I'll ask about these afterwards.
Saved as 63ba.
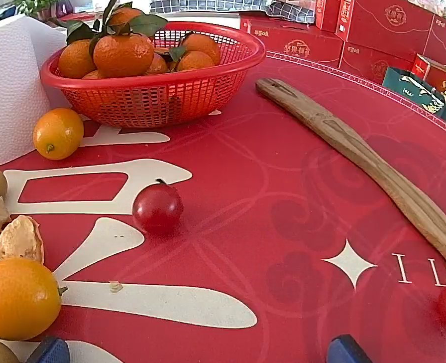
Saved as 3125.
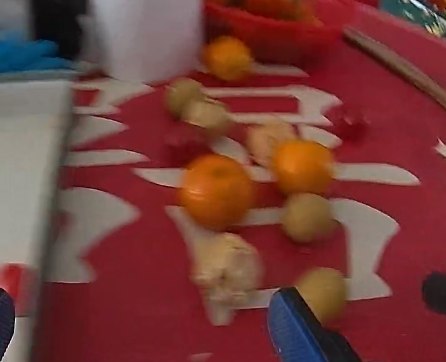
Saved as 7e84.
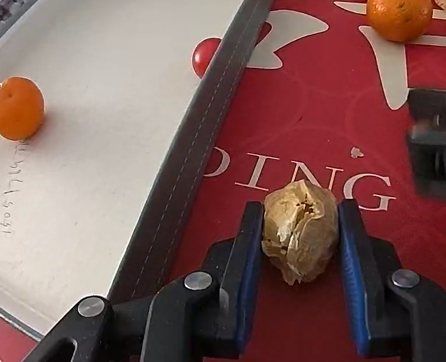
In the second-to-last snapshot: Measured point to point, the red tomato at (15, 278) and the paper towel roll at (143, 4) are 19 centimetres apart.
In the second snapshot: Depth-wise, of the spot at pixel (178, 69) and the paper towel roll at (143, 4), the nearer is the paper towel roll at (143, 4).
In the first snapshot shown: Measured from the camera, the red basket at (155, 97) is 18 centimetres away.
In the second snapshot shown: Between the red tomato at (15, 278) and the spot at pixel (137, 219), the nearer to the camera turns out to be the red tomato at (15, 278).
